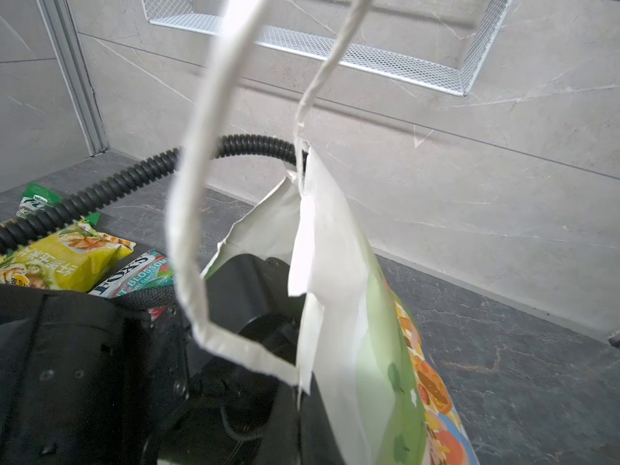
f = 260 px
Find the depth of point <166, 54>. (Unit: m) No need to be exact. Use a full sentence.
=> In this image, the depth of point <166, 54> is roughly 0.49 meters.
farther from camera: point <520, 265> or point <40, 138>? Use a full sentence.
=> Measured from the camera, the farther of point <520, 265> and point <40, 138> is point <40, 138>.
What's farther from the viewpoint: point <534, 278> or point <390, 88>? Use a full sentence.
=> Between point <534, 278> and point <390, 88>, the greater distance from the camera belongs to point <534, 278>.
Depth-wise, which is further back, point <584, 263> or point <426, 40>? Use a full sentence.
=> Between point <584, 263> and point <426, 40>, the one lying at greater depth is point <584, 263>.
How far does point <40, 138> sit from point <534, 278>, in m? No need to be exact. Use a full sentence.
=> From point <534, 278> to point <40, 138> it is 1.04 meters.
